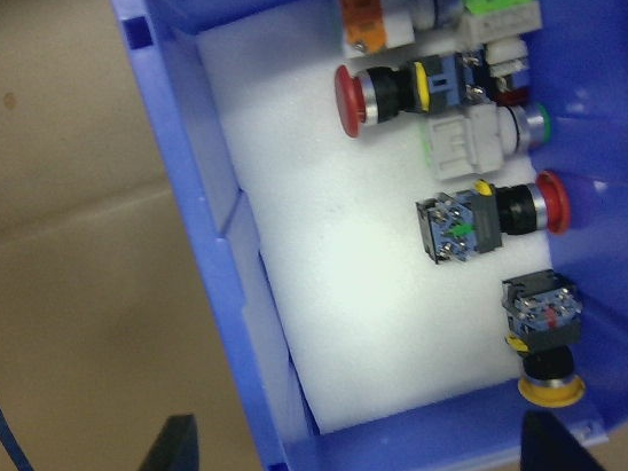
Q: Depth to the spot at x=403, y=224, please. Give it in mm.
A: About 322 mm
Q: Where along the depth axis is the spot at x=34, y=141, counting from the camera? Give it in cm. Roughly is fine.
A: About 31 cm
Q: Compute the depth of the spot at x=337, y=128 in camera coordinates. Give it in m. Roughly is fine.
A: About 0.31 m
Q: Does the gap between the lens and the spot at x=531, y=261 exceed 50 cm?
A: No
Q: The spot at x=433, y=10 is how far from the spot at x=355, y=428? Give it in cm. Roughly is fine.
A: About 26 cm
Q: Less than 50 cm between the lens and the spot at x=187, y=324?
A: Yes
